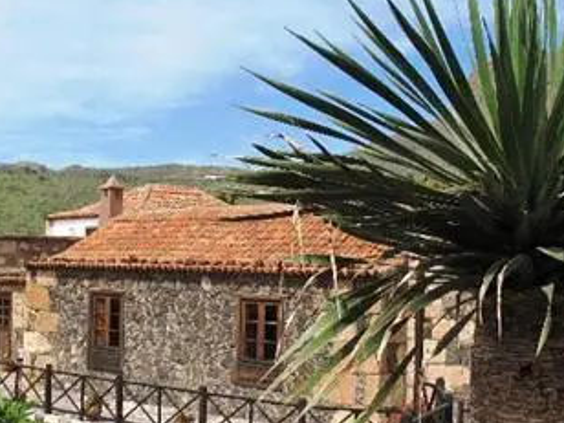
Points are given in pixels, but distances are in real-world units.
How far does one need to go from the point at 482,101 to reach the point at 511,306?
3.29 feet

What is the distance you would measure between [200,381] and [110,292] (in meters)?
2.95

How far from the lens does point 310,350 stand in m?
4.02

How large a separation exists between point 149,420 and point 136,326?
2.45 m

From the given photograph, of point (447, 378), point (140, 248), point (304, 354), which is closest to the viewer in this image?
point (304, 354)

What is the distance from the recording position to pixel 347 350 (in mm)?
4126

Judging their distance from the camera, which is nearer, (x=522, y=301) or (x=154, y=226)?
(x=522, y=301)

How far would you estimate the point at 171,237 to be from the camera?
1895 centimetres

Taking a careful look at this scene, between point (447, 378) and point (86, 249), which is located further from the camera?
point (86, 249)

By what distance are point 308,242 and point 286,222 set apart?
2.10 m

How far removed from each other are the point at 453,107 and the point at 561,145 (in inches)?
20.6

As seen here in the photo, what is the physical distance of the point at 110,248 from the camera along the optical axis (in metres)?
19.6

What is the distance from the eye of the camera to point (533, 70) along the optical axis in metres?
4.20

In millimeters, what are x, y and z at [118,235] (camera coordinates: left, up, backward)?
(3482, -509, -20145)

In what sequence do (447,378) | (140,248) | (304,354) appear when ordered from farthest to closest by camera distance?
(140,248), (447,378), (304,354)

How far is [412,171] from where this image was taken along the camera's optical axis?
473 cm

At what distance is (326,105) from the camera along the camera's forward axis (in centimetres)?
450

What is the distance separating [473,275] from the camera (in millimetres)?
4493

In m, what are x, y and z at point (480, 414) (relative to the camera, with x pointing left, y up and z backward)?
(-0.97, -0.99, -4.60)

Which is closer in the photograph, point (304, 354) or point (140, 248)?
point (304, 354)

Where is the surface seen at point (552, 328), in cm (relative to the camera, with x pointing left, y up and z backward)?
(-128, -56, -453)

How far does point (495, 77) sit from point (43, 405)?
14749mm

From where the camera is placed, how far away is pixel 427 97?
4560 mm
